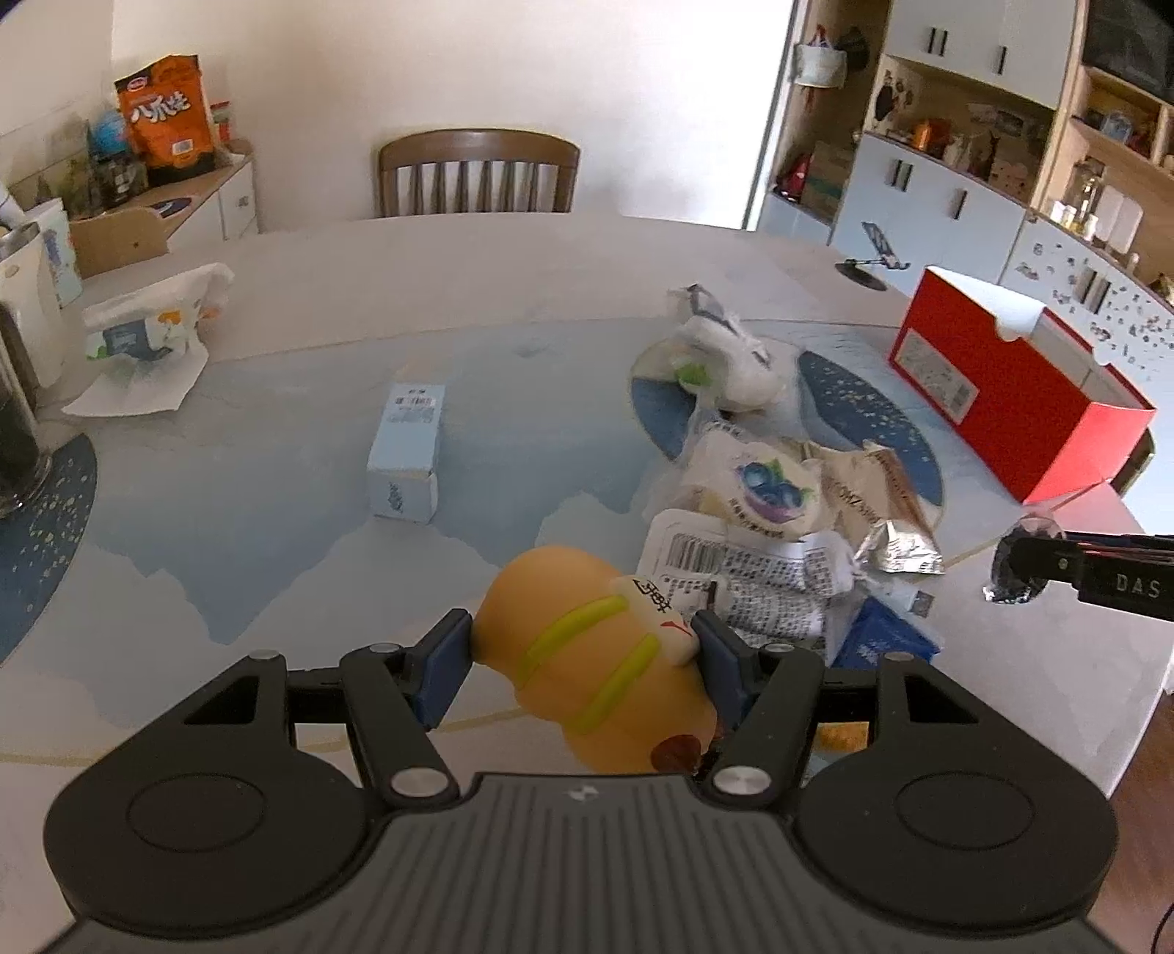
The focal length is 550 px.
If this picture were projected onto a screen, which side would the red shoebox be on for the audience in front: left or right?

Right.

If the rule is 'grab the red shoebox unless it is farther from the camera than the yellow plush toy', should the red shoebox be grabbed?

No.

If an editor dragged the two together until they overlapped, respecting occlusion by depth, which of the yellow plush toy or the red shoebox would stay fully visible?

The yellow plush toy.

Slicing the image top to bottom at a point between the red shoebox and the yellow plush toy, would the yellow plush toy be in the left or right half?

Left.

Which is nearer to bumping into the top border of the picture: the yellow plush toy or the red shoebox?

The red shoebox.

